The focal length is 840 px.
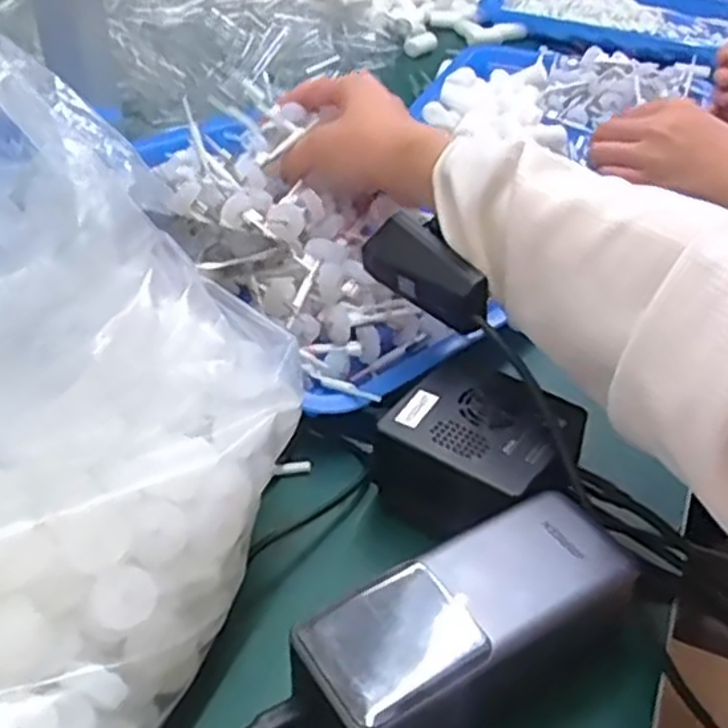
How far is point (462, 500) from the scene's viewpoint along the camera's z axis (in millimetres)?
362

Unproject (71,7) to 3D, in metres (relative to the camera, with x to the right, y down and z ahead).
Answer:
(-0.182, -0.224, 0.542)

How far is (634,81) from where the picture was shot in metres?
0.791

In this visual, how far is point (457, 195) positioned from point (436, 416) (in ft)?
0.348

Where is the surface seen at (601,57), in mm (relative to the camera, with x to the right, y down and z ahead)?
(234, -301, 808)

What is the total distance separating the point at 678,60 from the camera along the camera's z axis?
0.952m

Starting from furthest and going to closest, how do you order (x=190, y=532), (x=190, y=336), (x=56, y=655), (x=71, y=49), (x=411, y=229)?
(x=71, y=49) > (x=411, y=229) > (x=190, y=336) > (x=190, y=532) > (x=56, y=655)

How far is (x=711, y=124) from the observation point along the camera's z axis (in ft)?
1.837

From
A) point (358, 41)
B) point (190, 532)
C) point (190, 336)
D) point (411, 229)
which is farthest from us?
point (358, 41)

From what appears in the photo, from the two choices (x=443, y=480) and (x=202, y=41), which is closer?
(x=443, y=480)

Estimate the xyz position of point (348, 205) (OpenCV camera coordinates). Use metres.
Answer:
(-0.009, -0.099, 0.525)

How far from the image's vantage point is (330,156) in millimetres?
489

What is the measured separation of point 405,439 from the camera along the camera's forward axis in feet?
1.223

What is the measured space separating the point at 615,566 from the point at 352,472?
155mm

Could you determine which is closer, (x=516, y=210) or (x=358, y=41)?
(x=516, y=210)

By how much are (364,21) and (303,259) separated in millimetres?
557

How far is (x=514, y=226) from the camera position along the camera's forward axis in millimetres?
369

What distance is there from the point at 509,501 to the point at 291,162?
0.262 metres

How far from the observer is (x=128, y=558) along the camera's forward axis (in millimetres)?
289

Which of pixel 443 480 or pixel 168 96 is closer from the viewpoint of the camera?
pixel 443 480

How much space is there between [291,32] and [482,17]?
0.324 metres

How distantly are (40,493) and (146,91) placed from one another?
544mm

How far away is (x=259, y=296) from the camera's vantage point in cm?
45.9
